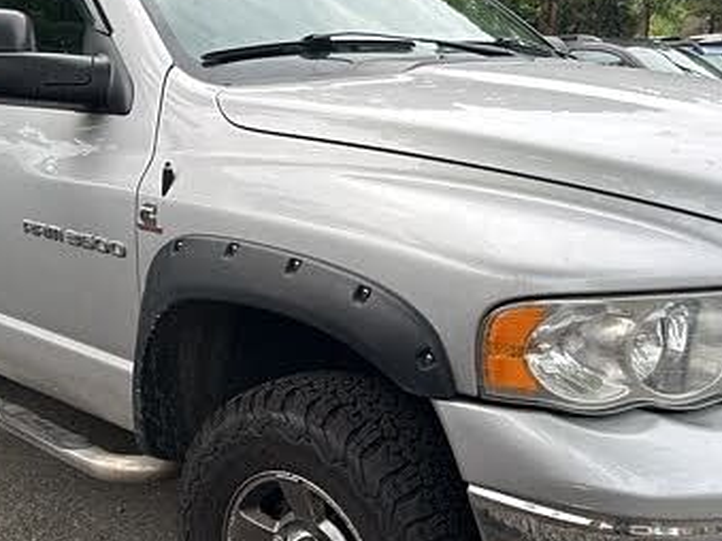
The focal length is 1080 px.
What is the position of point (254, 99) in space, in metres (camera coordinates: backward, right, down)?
(-2.51, -0.24, -0.39)

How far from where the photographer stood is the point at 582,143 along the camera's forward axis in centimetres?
209

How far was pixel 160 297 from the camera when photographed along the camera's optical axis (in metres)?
2.49

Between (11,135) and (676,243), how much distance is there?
6.32 ft

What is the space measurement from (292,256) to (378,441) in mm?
410

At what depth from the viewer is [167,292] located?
8.08ft

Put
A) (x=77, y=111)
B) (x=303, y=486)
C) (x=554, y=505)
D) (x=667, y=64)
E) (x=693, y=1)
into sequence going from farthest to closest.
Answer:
(x=693, y=1)
(x=667, y=64)
(x=77, y=111)
(x=303, y=486)
(x=554, y=505)

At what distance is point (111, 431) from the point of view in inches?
160

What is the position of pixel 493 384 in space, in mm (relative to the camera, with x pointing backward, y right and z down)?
(-1901, 233, 201)

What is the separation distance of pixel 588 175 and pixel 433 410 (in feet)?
1.73

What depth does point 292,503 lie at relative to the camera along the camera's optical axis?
2.31 metres

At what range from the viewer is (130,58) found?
2744 millimetres

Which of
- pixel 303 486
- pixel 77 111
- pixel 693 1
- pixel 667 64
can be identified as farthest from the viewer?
pixel 693 1

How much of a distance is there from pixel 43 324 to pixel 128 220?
0.59m

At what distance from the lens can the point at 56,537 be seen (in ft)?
11.3

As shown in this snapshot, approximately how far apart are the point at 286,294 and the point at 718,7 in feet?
166

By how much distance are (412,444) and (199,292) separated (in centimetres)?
61

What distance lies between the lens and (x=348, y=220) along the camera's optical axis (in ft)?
6.95

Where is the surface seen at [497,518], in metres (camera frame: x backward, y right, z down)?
(-1.90, 0.24, 0.44)

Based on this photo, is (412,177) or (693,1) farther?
(693,1)

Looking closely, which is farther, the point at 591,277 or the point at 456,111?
the point at 456,111

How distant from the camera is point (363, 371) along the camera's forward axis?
2278 mm
